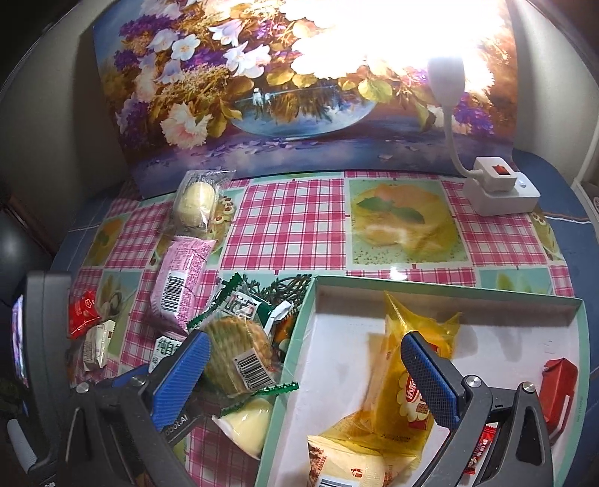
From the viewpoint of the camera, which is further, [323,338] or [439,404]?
[323,338]

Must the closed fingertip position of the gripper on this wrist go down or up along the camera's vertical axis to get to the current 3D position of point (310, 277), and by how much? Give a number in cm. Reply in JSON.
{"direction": "up", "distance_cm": 2.5}

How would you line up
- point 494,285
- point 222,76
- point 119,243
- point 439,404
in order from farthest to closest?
point 119,243 > point 222,76 > point 494,285 > point 439,404

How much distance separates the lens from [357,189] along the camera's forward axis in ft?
0.799

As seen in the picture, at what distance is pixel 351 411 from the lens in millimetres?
137

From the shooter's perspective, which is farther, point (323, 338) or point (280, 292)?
point (280, 292)

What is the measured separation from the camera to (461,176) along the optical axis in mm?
230

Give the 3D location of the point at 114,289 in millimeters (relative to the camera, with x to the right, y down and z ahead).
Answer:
(-268, 36, 245)

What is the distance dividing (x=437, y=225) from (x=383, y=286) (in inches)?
4.16

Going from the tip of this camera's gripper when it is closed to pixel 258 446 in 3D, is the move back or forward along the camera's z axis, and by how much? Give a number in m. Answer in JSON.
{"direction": "back", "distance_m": 0.018}

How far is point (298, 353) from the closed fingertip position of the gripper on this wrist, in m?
0.035

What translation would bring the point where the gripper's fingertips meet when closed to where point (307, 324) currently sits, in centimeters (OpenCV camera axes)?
(0.2, 0.8, 3.6)

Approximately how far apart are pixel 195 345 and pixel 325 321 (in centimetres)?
10.7

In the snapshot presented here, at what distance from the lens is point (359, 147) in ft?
0.779

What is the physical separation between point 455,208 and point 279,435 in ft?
0.893

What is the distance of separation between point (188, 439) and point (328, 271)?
0.661ft

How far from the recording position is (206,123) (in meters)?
0.237

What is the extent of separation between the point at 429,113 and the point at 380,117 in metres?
0.058

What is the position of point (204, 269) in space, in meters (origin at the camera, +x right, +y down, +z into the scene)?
(-0.099, 0.005, 0.215)

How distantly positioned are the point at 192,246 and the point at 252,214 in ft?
0.265

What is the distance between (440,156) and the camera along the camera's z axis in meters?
0.220

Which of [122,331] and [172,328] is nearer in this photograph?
[172,328]

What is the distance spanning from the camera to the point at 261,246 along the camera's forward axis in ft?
0.743

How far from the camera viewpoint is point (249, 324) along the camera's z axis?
0.445 ft

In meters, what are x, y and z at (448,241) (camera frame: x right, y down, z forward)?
(0.141, -0.022, 0.191)

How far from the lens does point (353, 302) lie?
175 millimetres

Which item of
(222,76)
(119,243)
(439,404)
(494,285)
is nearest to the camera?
(439,404)
